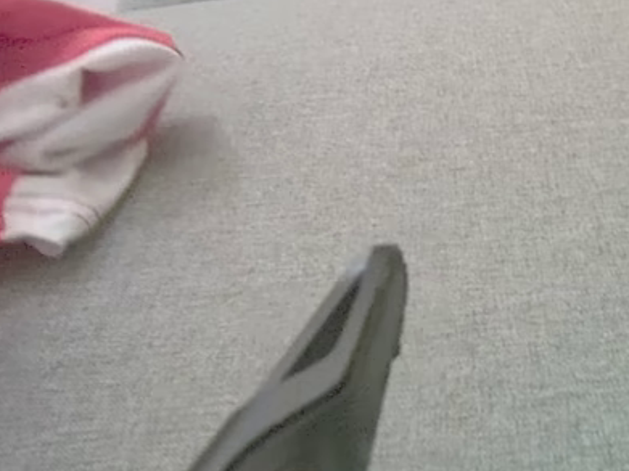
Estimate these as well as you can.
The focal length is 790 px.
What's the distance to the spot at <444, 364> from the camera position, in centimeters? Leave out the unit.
20
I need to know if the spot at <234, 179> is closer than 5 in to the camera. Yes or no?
no
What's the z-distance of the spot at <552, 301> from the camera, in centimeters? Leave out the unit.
20
